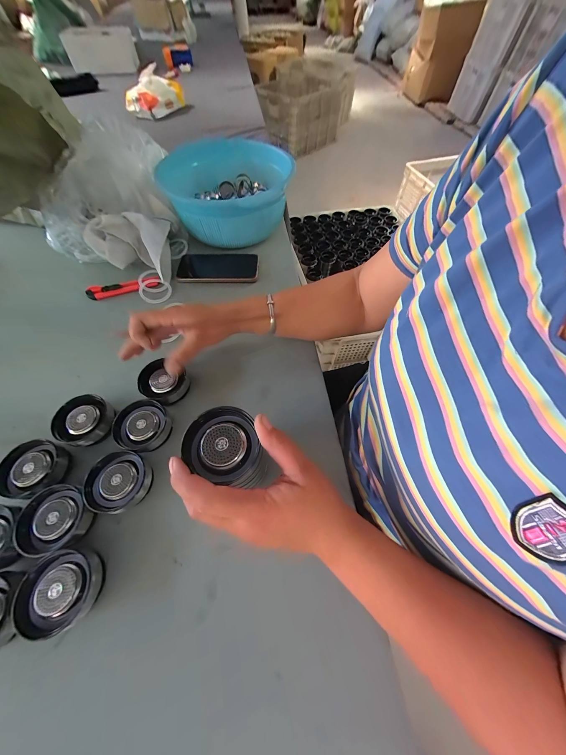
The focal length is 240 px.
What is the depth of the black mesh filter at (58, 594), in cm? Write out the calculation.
Edge pixels: (15, 630), (100, 555)
Real size: about 11.7 cm
Size in the image = sqrt((100 - 15)^2 + (630 - 555)^2) = 113 px
Depth = focal length * real size / size in the image = 240 * 11.7 / 113 = 24.8 cm
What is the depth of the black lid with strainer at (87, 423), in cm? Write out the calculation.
Edge pixels: (51, 419), (113, 419)
Real size: about 8.5 cm
Size in the image = 113 - 51 = 62 px
Depth = focal length * real size / size in the image = 240 * 8.5 / 62 = 32.9 cm
